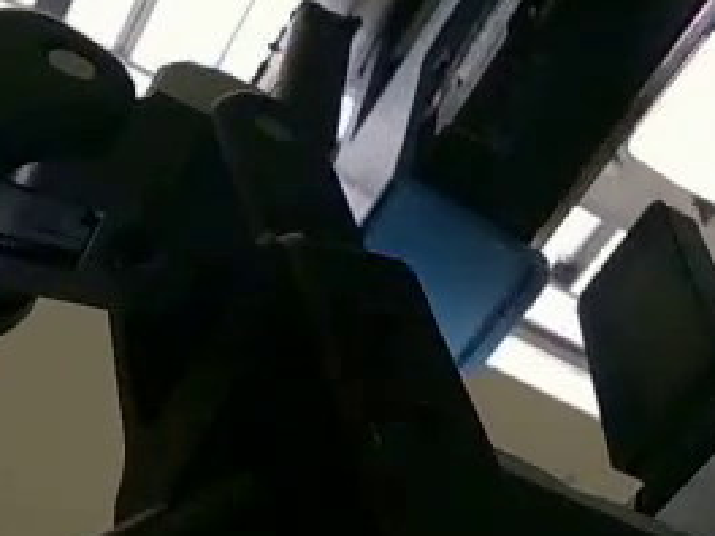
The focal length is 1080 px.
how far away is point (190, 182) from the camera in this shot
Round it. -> ~11 centimetres
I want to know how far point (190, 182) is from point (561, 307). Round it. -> ~24 centimetres
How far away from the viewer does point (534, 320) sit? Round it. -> ~34 centimetres
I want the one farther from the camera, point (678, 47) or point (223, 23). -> point (223, 23)
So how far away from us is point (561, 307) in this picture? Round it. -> ~33 centimetres
